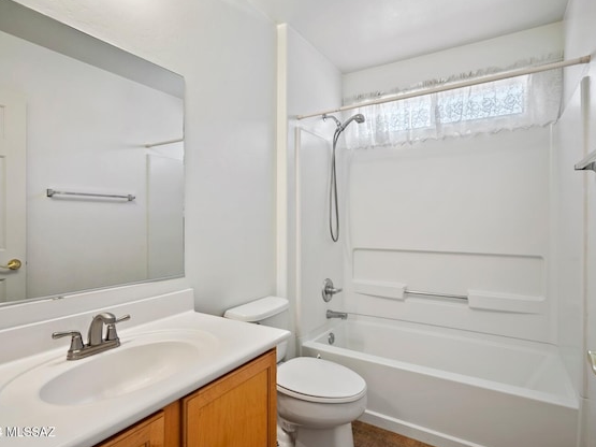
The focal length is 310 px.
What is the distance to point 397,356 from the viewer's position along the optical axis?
2.43 m

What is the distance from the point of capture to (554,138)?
1.97 meters

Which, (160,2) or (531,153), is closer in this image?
(160,2)

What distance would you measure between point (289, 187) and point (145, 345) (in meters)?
1.27

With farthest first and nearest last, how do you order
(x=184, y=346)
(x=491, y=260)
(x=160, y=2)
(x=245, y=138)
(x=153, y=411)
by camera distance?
(x=491, y=260) → (x=245, y=138) → (x=160, y=2) → (x=184, y=346) → (x=153, y=411)

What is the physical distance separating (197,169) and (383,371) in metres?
1.55

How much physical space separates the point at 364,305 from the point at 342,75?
6.71 ft

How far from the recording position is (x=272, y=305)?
1.77 meters

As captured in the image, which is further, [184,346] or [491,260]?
[491,260]

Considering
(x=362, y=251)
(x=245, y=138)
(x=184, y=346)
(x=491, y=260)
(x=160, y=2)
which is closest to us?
(x=184, y=346)

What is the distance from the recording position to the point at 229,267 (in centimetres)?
168

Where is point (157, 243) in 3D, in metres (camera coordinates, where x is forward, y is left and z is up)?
(1.33, 0.59, -0.08)

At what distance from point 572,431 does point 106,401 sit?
6.21 ft

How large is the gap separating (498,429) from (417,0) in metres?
2.39

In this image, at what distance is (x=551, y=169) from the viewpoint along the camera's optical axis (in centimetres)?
200

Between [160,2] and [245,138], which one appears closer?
[160,2]

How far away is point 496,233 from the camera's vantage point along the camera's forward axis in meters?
2.18

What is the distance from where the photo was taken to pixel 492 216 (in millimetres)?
2190

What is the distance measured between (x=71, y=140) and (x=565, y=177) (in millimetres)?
2424

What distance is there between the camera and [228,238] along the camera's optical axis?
1.68m

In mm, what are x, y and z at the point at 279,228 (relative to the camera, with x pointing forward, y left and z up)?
(2034, 117, -31)

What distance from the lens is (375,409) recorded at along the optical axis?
6.19ft

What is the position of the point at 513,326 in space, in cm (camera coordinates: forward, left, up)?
(210, -150, -71)
